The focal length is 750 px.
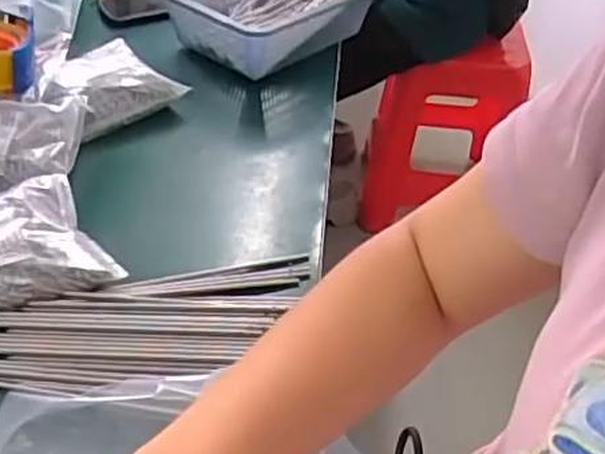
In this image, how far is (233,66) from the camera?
1049mm

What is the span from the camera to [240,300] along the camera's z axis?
0.72m

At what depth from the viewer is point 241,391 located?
31.8 centimetres

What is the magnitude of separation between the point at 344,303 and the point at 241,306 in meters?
0.36

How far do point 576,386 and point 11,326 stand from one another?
1.819 feet

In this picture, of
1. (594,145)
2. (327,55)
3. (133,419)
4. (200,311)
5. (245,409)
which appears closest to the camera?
(594,145)

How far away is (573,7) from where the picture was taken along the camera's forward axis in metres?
1.69

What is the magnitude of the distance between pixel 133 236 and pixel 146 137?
0.17 metres

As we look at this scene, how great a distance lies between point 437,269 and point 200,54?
31.49 inches

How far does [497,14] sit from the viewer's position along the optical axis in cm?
163.9

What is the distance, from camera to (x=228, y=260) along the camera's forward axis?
81.0cm

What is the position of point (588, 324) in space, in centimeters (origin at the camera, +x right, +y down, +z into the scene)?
(9.6, 3.3, 25.0)

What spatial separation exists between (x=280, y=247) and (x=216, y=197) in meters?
0.11

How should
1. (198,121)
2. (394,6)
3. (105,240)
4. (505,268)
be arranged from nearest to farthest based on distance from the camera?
(505,268), (105,240), (198,121), (394,6)

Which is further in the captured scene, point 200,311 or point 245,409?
point 200,311

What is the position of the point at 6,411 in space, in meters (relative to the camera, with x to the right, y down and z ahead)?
(-0.243, 0.151, 0.607)

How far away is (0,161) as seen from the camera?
81.9 cm

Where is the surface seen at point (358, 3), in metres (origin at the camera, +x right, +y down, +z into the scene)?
(0.078, -0.311, 1.072)

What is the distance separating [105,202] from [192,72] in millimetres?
280

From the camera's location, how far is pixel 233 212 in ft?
2.76

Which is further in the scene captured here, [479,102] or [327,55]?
[479,102]

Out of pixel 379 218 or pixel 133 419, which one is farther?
pixel 379 218

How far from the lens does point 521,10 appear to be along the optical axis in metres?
1.66
